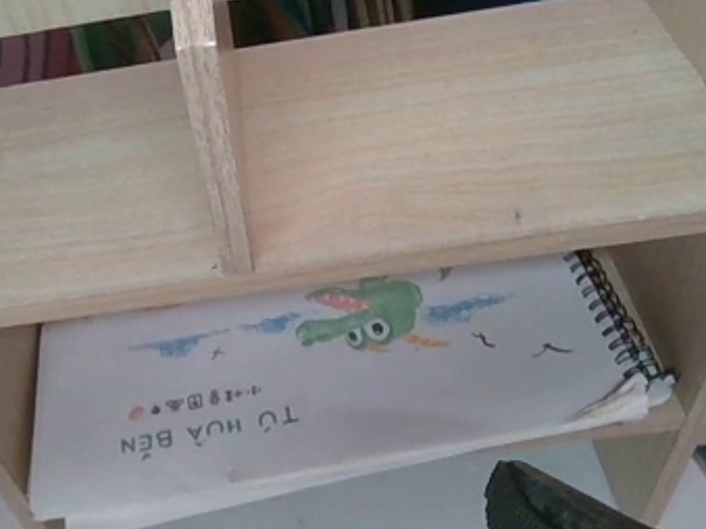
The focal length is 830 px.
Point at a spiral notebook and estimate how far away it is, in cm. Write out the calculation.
Pixel: (178, 411)
Edge pixels: (35, 439), (627, 312)
Apparent span = √((627 − 35)² + (439 − 312)²) = 605 px
Real span ≈ 28.9 cm
Distance from the camera = focal length × real span ÷ apparent span = 830 × 28.9 ÷ 605 = 39.6 cm
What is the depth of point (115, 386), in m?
0.41
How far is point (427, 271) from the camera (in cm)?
42.0
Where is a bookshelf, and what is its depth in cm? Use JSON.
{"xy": [663, 123], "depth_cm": 30.4}
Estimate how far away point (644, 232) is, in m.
0.28
